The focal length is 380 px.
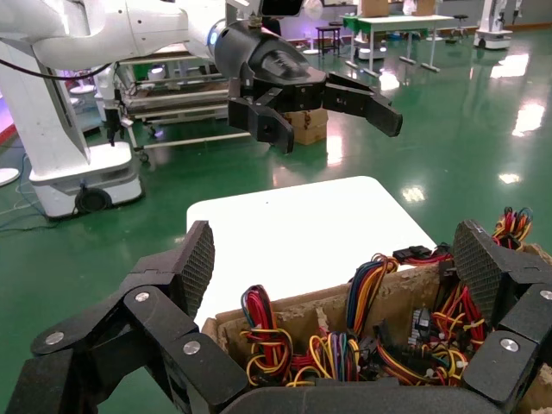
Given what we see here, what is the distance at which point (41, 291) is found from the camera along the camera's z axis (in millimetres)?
1715

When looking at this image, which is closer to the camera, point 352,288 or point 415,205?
point 352,288

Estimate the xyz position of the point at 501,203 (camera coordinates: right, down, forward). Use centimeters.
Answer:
(126.5, -2.2, 200.4)

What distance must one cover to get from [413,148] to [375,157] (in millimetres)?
322

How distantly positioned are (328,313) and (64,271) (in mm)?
1765

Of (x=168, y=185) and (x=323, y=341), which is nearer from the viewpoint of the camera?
(x=323, y=341)

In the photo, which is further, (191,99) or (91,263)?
(191,99)

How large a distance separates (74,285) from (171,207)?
26.65 inches

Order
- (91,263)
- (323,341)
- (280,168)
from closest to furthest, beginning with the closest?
(323,341) < (91,263) < (280,168)

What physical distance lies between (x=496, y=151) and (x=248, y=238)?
2.337 meters

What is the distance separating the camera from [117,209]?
2.258 m

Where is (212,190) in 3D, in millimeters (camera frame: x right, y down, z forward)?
(-389, -104, 2384)

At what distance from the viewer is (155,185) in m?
2.485

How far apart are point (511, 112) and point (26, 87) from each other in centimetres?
343.1

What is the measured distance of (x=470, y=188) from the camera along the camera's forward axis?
7.090 ft

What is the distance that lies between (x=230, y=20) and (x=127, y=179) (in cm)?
195.2

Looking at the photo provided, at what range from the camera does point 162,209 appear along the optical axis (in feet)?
7.319

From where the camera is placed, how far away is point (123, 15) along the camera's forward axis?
0.492 metres

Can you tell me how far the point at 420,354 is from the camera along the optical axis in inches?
12.36

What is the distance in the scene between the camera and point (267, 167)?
2.592m

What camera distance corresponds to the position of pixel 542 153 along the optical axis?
96.57 inches

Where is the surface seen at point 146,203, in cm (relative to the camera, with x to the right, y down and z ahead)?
(-76.2, -1.7, 229.2)

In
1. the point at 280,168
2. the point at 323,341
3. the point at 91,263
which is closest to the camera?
the point at 323,341
